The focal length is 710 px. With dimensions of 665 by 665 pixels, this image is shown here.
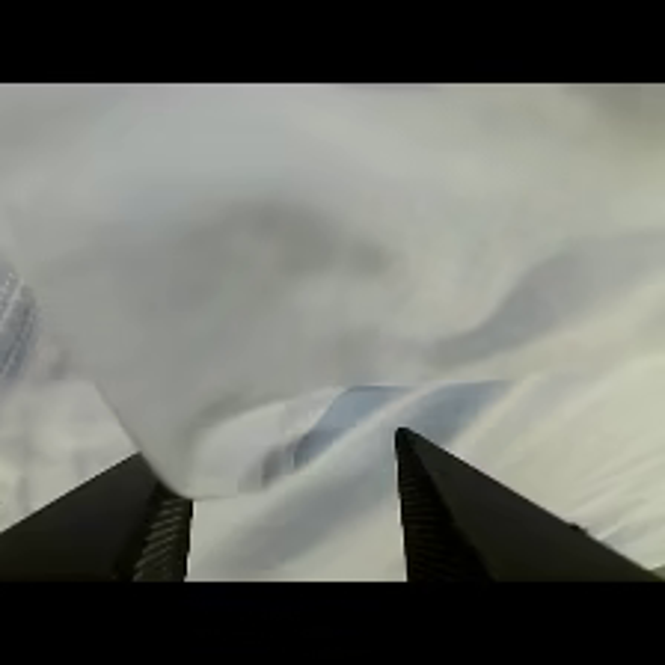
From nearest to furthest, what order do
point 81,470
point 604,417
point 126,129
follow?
point 126,129 → point 81,470 → point 604,417

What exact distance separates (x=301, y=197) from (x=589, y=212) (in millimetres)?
93

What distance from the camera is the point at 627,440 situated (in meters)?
0.312

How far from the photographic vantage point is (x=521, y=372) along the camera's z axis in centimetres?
25.4

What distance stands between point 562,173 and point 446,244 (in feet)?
0.123

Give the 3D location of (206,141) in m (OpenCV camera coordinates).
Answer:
(-0.023, -0.045, 0.158)

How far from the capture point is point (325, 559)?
11.41 inches

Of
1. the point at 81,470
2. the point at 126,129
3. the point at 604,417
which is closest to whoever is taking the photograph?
the point at 126,129

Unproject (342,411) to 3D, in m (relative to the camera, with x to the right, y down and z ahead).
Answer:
(0.011, 0.022, 0.236)

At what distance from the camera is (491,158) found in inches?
7.39

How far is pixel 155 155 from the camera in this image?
15.7 cm

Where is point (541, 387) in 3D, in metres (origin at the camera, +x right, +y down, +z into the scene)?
(0.086, 0.016, 0.264)

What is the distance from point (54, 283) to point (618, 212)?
0.164 metres

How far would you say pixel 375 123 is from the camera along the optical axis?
0.169 metres

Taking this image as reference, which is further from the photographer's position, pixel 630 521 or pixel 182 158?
pixel 630 521

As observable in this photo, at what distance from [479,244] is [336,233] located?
4.6cm

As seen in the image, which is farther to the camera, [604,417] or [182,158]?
[604,417]

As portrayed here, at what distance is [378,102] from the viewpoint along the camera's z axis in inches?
6.53

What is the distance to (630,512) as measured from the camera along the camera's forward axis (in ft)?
1.188

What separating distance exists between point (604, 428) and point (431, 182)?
16.5cm

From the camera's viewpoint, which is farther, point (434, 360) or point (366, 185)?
point (434, 360)

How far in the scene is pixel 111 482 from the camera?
9.0cm

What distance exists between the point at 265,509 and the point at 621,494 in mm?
190
